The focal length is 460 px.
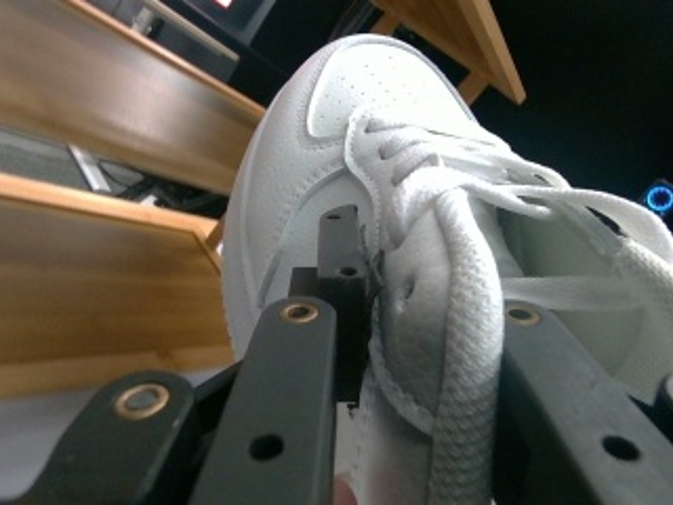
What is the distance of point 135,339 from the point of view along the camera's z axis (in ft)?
1.297

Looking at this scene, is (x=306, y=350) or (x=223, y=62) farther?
(x=223, y=62)

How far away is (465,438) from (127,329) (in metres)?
0.387

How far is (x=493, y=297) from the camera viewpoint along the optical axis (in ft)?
0.246

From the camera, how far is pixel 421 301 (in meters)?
0.079

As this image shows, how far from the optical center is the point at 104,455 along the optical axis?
2.06 inches

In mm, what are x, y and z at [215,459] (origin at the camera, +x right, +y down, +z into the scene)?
(-13, 23, 50)

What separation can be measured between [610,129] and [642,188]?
0.178 metres

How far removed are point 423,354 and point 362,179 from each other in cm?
6.6

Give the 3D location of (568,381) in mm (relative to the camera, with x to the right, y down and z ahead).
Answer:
(32, 18, 60)

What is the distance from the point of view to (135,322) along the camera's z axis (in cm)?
41.2

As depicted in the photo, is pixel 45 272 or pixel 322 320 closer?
pixel 322 320

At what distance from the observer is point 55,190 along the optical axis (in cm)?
48.2

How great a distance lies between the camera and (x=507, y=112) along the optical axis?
1.306m

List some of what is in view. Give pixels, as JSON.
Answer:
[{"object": "laces", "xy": [432, 184]}]

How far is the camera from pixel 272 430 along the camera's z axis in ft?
0.174

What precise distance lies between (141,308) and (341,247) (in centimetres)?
38.7

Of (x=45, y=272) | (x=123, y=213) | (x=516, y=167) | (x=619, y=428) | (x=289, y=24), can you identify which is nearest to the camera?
(x=619, y=428)
